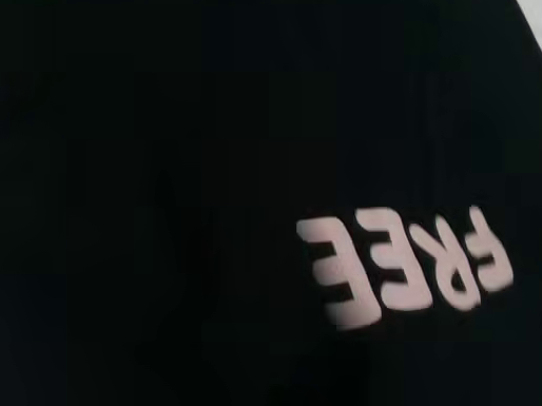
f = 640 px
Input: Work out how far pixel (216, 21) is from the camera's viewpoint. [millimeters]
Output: 322 millimeters
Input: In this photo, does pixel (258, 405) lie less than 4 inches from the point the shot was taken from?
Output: no
